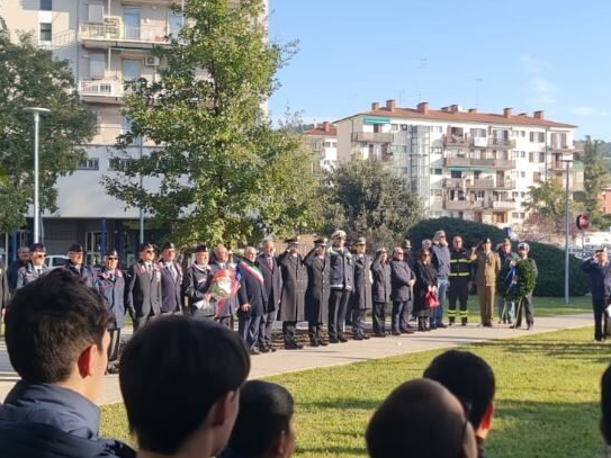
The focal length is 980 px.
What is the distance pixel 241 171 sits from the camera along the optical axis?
2596 centimetres

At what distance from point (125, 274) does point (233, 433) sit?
14343mm

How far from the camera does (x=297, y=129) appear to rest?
30.5 meters

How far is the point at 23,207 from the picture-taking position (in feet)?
136

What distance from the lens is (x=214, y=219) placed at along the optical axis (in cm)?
2622

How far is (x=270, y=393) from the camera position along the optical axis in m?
2.91

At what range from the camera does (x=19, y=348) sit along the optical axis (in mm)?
2751

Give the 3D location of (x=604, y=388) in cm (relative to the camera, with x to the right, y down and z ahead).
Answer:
(63, 34, 203)

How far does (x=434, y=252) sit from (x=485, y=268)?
1.23m

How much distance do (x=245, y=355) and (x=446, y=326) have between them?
71.0ft

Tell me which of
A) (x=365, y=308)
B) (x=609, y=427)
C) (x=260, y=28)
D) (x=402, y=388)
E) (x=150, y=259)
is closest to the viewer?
(x=609, y=427)

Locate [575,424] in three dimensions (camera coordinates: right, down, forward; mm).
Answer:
(2859, 2078, 10224)

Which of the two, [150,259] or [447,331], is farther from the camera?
[447,331]

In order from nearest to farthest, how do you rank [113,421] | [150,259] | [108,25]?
[113,421]
[150,259]
[108,25]

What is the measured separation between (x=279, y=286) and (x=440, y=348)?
3.20m

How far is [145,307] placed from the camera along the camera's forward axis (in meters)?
16.0

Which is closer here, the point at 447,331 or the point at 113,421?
the point at 113,421

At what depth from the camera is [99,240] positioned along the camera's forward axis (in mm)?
53713

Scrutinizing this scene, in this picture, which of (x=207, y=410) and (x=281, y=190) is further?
(x=281, y=190)

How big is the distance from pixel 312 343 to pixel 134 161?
36.4ft

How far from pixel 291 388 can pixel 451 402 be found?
10.8m

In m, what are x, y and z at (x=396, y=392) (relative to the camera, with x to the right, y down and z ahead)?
(0.22, 0.38, 2.31)

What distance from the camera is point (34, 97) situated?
42.7m
